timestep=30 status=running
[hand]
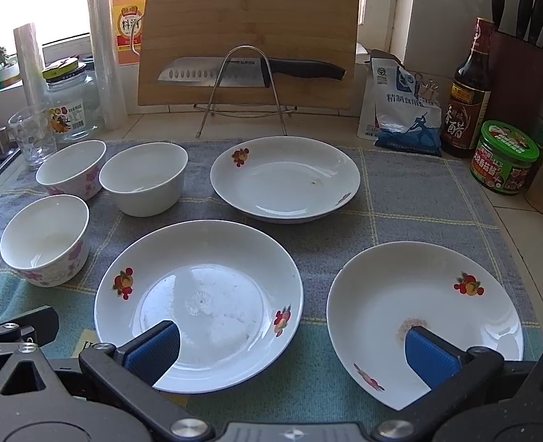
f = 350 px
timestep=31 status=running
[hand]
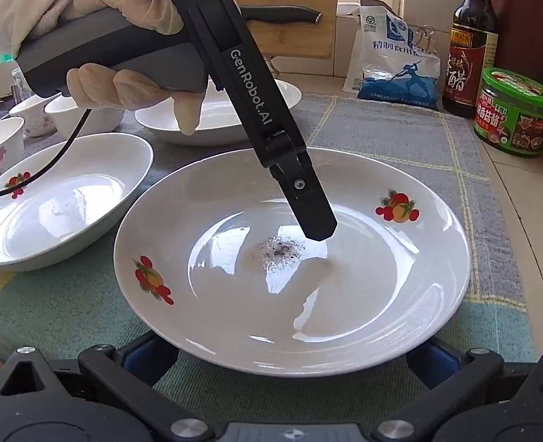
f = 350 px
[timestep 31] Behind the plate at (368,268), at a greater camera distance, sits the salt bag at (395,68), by 25.4 cm.
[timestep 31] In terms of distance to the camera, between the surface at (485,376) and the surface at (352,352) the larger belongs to the surface at (352,352).
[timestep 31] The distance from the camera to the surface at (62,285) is 20.1 cm.
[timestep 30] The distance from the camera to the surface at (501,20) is 45.8 cm.
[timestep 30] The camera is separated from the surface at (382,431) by 5.2 cm.
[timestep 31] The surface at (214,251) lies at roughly 18.6 cm from the camera.
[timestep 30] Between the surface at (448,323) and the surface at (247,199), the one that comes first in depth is the surface at (448,323).
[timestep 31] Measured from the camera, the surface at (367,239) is 18.8 cm away.
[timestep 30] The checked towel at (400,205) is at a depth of 43.2 cm.
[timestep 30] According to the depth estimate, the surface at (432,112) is 52.7 cm from the camera.
